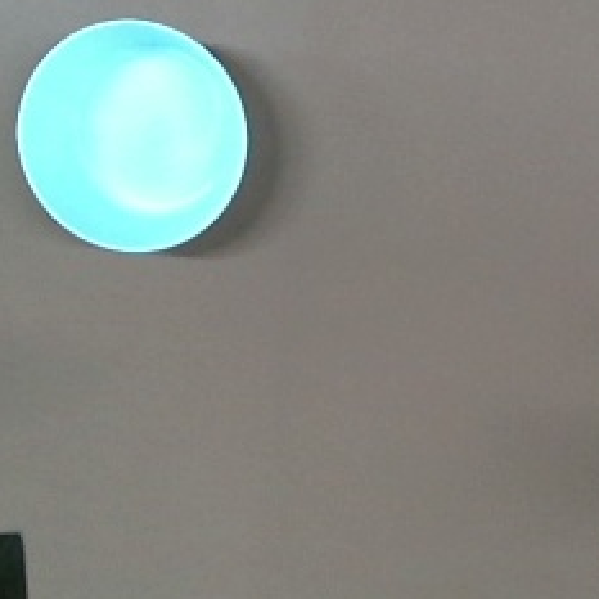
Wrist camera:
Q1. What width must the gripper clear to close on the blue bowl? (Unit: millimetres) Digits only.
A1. 119

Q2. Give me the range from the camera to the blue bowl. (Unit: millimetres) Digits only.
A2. 550

